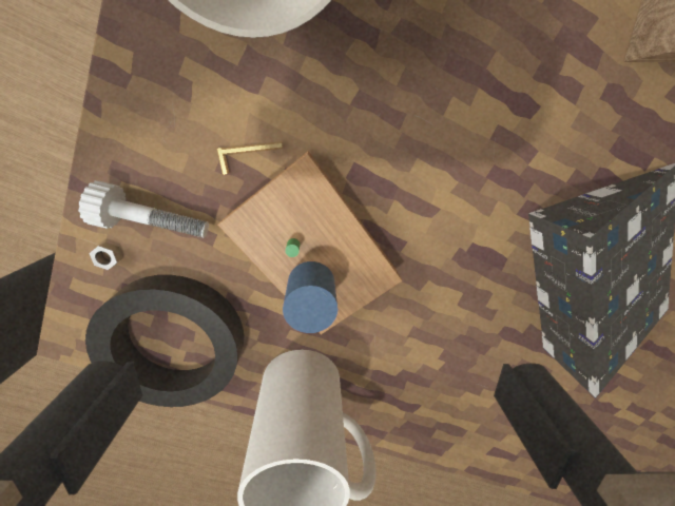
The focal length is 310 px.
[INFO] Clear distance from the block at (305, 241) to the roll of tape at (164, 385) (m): 0.047 m
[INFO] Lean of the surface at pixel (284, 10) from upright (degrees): 32 deg
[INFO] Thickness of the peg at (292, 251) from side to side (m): 0.009 m
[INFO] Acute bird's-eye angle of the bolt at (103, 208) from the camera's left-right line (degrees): 16 deg
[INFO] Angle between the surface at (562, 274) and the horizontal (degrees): 90 deg
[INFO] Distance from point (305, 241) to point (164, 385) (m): 0.172 m
